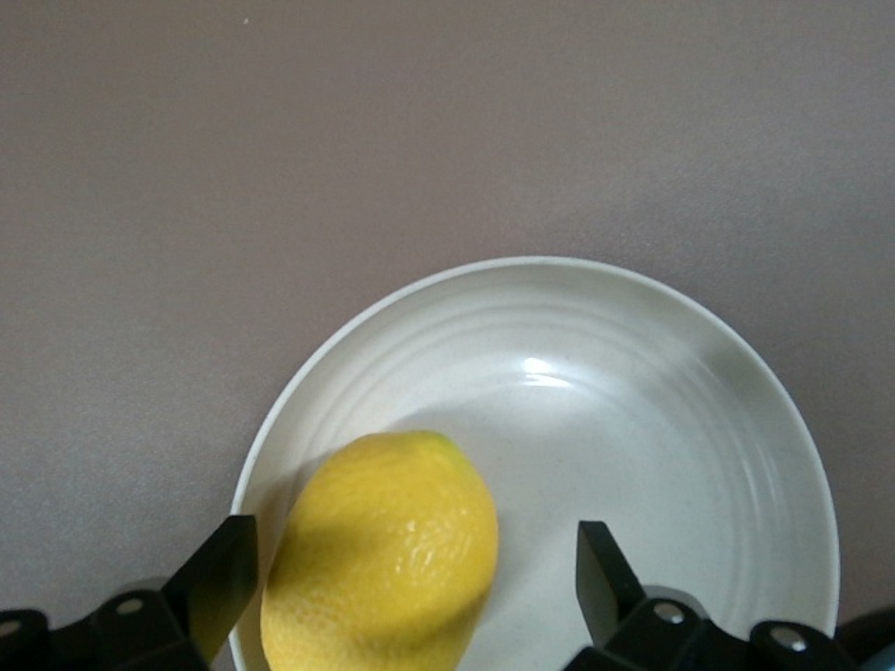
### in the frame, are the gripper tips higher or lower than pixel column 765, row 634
higher

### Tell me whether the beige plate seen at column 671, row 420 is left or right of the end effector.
right

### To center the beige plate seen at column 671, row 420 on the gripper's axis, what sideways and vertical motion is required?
right 8.8 centimetres, then up 3.2 centimetres

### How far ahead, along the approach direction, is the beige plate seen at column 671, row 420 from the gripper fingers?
approximately 3.0 centimetres

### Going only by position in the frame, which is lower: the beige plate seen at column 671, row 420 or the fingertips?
the fingertips

